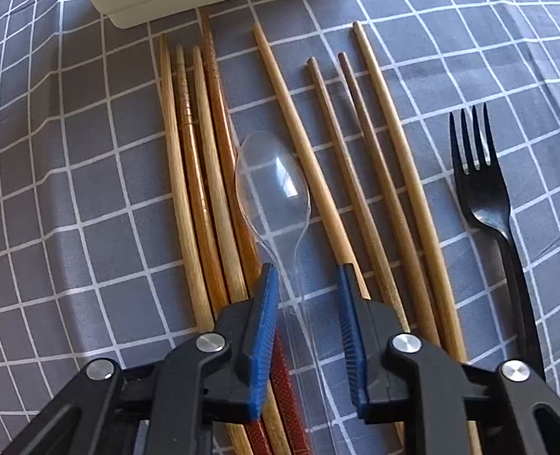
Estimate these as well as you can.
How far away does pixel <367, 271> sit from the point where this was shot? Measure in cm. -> 14 centimeters.
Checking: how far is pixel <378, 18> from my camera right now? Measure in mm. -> 148 millimeters.
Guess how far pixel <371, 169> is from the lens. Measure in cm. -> 14 centimeters.
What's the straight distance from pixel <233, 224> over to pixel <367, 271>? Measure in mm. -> 56 millimeters.
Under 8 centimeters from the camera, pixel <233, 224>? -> Nope.
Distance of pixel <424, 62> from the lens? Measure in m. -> 0.15 meters.
